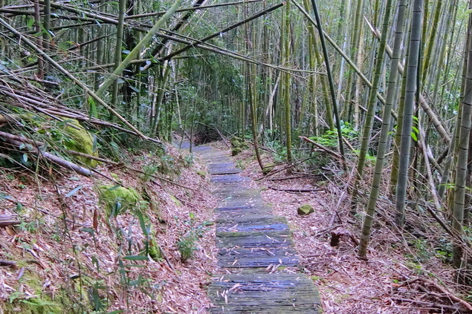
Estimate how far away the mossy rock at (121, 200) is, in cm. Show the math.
Opposite edges: (98, 199), (142, 199)
Physical size ≈ 29.0 cm
Size in the image = 142 − 98 = 44 px
Focal length ≈ 400 px
Distance from the camera = focal length × physical size / size in the image = 400 × 29.0 / 44 = 263.6 cm
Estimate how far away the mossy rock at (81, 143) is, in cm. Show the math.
Opposite edges: (64, 122), (96, 166)
Physical size ≈ 38.1 cm
Size in the image = √((96 − 64)² + (166 − 122)²) = 54 px
Distance from the camera = focal length × physical size / size in the image = 400 × 38.1 / 54 = 282.2 cm
